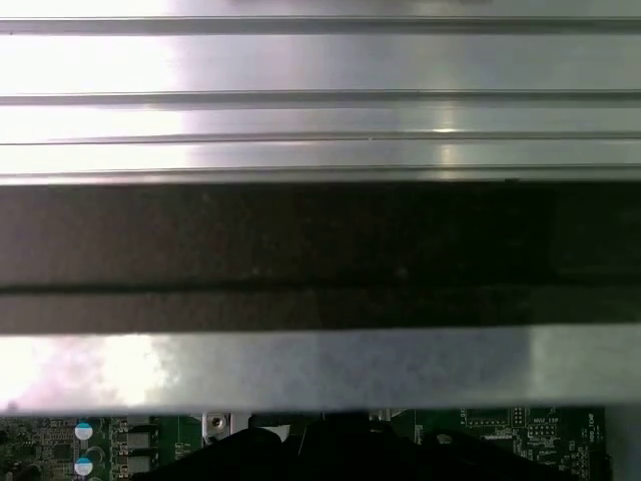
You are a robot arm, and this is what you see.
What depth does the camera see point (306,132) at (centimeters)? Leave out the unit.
21.1
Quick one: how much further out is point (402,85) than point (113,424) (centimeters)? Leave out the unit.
3.4
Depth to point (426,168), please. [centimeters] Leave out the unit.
21.3
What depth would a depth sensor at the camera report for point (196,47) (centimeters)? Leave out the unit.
20.5
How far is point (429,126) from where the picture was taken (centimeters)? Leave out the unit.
21.2
